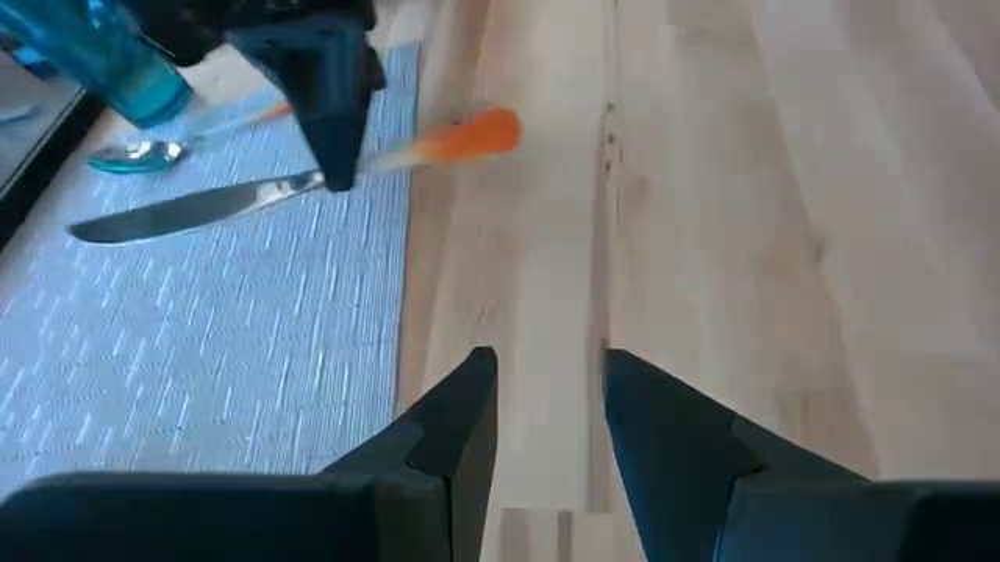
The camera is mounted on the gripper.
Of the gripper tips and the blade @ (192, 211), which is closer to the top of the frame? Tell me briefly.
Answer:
The blade @ (192, 211) is closer to the top edge than the gripper tips.
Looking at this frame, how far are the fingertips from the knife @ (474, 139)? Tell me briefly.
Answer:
The gap from the gripper tips to the knife @ (474, 139) is around 24.1 cm.
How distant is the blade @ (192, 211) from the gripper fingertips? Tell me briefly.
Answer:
The blade @ (192, 211) lies roughly 35.8 cm from the fingertips.
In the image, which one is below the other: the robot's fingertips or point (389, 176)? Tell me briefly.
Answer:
In the image, the robot's fingertips are below point (389, 176).
